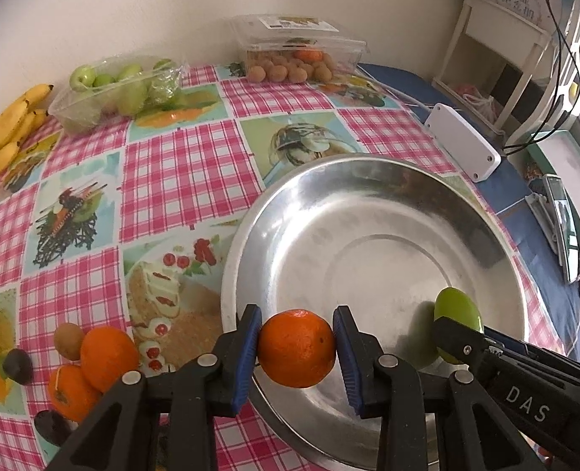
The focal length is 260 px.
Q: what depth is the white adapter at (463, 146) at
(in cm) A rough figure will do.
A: 27 centimeters
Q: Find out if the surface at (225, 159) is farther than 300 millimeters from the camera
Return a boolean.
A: False
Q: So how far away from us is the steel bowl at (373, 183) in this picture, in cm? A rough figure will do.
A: 21 centimeters
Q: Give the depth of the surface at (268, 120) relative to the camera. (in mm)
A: 261 millimeters
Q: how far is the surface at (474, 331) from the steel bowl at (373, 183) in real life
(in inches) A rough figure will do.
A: 6 inches
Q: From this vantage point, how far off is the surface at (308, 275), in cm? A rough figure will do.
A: 17 centimeters
